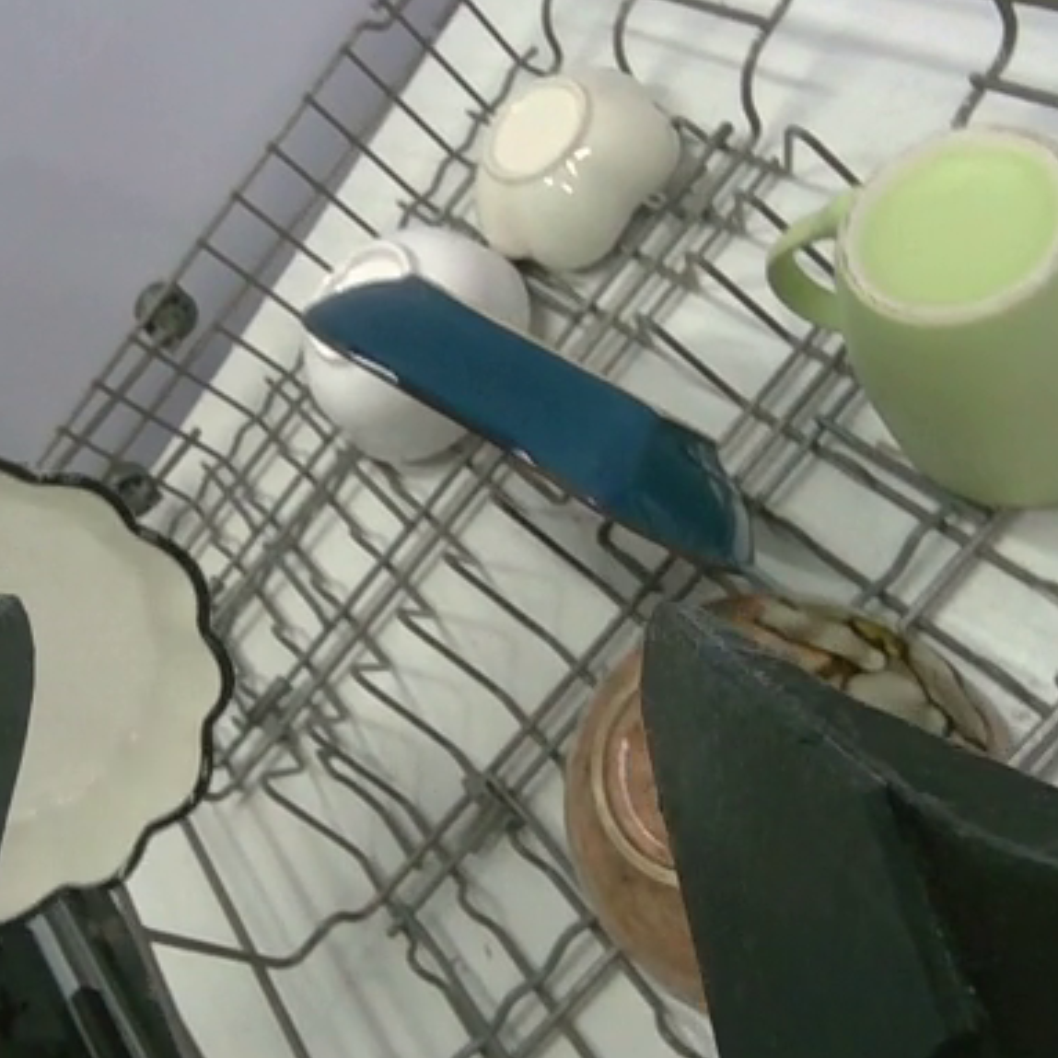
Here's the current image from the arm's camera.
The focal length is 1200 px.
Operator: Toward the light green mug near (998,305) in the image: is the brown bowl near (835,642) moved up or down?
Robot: up
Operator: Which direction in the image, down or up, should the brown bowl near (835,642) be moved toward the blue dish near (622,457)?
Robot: up
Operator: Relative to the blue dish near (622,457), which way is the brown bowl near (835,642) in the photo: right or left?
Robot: right
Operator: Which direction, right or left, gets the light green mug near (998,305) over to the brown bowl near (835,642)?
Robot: left
